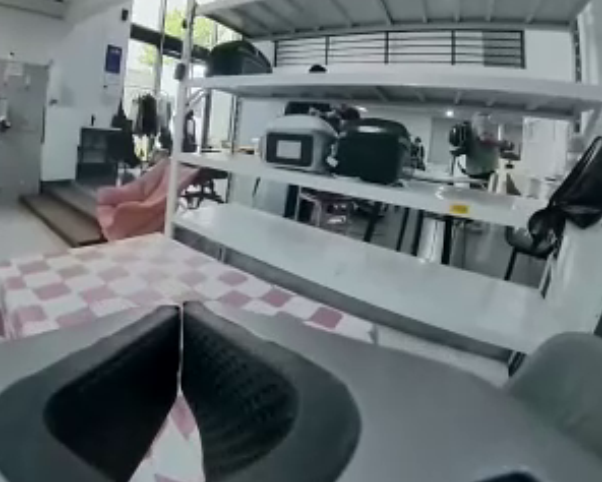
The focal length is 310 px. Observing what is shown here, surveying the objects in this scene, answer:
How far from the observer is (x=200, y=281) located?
84.4 centimetres

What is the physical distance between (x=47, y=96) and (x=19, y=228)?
6.235 feet

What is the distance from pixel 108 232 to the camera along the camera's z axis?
78.14 inches

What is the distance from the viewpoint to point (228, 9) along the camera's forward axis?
129.4 centimetres

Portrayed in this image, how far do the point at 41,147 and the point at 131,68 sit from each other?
2201 mm

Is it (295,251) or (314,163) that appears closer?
(314,163)

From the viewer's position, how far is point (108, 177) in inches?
159.23

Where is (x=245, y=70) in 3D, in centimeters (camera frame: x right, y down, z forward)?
(-25.6, -90.5, 146.3)

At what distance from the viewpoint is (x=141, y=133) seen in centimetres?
442.6

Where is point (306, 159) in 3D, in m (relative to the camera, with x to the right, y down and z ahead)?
(0.033, -0.357, 1.379)

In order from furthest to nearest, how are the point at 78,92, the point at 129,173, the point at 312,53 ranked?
the point at 312,53 > the point at 129,173 > the point at 78,92

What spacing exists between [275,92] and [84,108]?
3.54 m

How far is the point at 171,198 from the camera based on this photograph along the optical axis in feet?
5.43

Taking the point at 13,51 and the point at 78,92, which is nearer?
the point at 13,51

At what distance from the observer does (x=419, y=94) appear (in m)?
1.40

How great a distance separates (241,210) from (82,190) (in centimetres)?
268.5

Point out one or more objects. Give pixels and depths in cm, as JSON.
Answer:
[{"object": "cloth", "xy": [131, 277], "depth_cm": 76.0}]

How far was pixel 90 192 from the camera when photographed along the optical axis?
329.1cm
